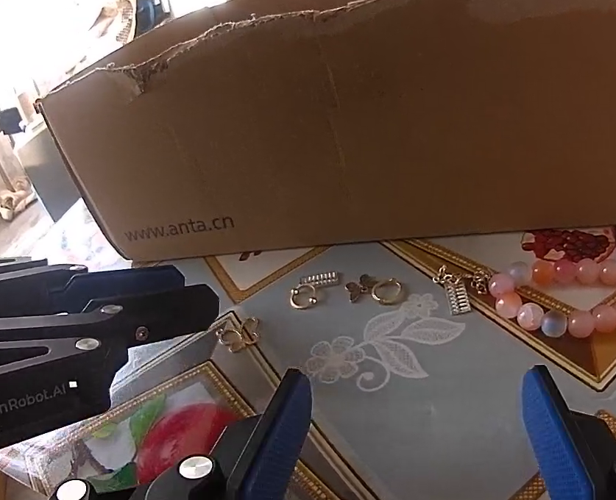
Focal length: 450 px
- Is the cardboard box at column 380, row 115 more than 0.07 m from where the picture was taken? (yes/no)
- Yes.
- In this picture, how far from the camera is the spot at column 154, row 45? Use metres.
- 0.293 m.
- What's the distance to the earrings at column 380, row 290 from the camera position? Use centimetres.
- 18.5 cm.
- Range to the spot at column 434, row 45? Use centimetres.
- 14.2 cm.
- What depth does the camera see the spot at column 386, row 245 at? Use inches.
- 8.1 in.
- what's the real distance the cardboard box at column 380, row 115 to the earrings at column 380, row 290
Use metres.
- 0.071 m.
